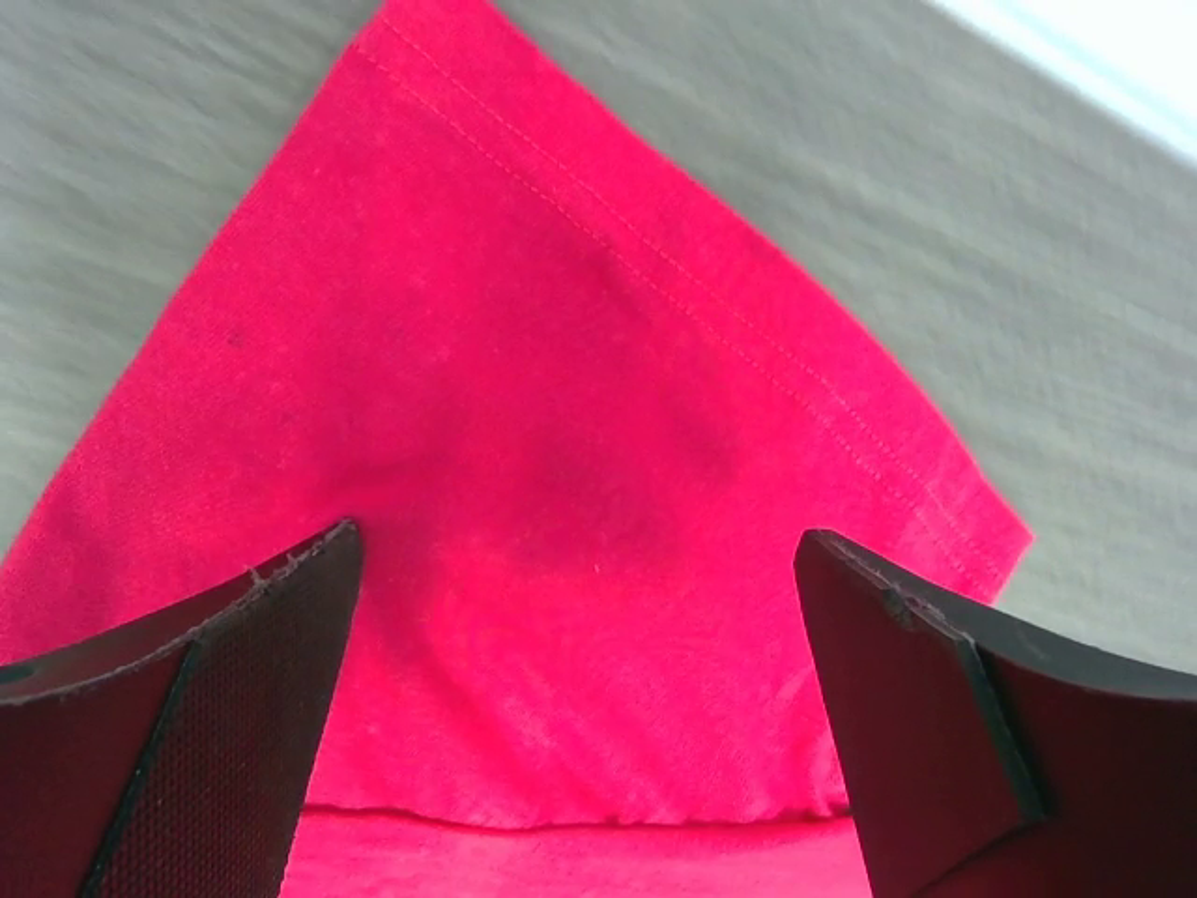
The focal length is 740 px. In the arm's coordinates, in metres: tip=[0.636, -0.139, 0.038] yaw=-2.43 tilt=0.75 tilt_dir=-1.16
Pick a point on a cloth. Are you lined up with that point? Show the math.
Cloth: pixel (475, 332)
Spot straight below the gripper: (565, 523)
Error right in the picture ≈ -0.019 m
Error up in the picture ≈ 0.043 m
Picture right, in the arm's axes = (cos(yaw), sin(yaw)) = (cos(-2.43), sin(-2.43)) = (-0.757, -0.653)
Picture up, in the arm's axes = (-sin(yaw), cos(yaw)) = (0.653, -0.757)
Move = error right × picture right + error up × picture up = -0.019 × (-0.757, -0.653) + 0.043 × (0.653, -0.757) = (0.042, -0.020) m
Goal = tip + move = (0.636, -0.139) + (0.042, -0.020) = (0.678, -0.159) m
Distance to move = √(0.042² + (-0.020)²) = 0.047 m
Lined up (within 0.02 m)? 0.047 ≥ 0.02, so no
